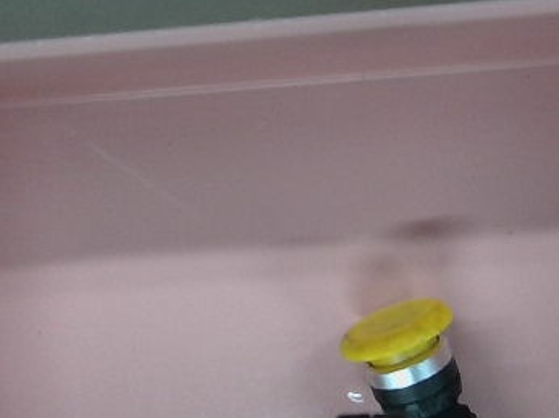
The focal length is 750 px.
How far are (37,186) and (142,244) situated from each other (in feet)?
0.143

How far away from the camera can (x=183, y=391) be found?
280mm

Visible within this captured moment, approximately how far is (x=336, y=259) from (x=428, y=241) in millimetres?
33

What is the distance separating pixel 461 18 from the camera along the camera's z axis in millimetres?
157

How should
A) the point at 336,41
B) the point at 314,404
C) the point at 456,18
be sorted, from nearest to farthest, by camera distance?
the point at 456,18, the point at 336,41, the point at 314,404

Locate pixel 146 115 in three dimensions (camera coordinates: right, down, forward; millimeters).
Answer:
(-47, -33, 268)

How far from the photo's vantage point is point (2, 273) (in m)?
0.282

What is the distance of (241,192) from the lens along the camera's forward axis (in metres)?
0.268

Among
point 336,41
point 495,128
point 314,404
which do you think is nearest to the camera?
point 336,41

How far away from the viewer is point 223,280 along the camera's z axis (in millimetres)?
273

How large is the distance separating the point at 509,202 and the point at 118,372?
0.155 metres

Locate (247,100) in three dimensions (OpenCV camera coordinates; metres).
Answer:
(-0.011, -0.038, 0.263)

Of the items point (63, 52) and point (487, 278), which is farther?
point (487, 278)

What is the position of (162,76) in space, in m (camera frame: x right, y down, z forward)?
(-0.036, -0.041, 0.234)

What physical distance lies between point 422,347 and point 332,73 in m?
0.096

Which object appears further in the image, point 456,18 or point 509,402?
point 509,402

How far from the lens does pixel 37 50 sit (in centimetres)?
16.9

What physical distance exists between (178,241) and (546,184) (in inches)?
5.17

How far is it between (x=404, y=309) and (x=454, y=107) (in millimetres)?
71

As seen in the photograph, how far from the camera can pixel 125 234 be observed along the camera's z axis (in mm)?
275

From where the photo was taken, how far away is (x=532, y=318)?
261mm

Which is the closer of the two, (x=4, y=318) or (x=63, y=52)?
(x=63, y=52)

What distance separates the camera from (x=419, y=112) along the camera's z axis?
0.841 feet
